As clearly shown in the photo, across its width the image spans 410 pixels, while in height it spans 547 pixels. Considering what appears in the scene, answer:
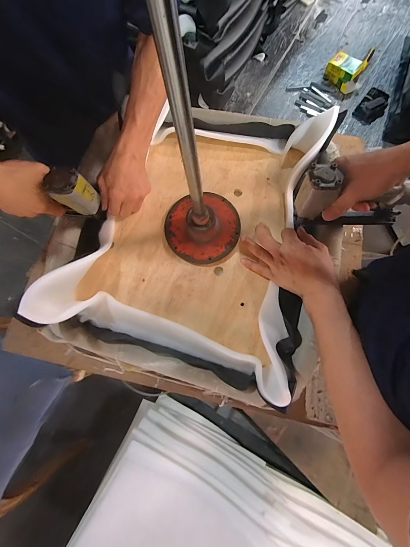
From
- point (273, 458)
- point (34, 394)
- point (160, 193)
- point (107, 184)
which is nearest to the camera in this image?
point (107, 184)

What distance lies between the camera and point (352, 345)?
35.6cm

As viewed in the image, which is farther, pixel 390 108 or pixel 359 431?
pixel 390 108

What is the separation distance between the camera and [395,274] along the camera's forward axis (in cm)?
34.4

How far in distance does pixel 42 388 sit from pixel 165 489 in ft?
1.74

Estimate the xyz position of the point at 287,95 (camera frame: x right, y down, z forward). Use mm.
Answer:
(331, -716, 952)

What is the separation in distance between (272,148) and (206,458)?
108.3 cm

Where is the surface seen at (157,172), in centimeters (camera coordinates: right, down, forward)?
(-10.4, -22.8, 56.6)

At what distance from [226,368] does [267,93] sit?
1040 millimetres

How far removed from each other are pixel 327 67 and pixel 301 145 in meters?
0.72

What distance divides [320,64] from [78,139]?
1.02 meters

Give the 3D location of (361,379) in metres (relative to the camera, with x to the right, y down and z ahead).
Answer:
(0.194, 0.127, 0.334)

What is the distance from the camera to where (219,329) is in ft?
1.60

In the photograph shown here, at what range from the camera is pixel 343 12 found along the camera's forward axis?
99.8 cm

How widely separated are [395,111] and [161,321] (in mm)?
1097

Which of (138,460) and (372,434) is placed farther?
(138,460)

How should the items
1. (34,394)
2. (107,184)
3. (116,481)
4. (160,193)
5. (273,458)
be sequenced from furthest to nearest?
(273,458), (116,481), (34,394), (160,193), (107,184)

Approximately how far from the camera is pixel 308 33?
100.0 centimetres

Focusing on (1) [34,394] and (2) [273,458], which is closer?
(1) [34,394]

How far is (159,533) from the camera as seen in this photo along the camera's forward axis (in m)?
0.97

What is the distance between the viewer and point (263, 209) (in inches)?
20.37

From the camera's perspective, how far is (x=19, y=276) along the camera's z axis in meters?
1.83

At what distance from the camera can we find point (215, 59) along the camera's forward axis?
744 mm
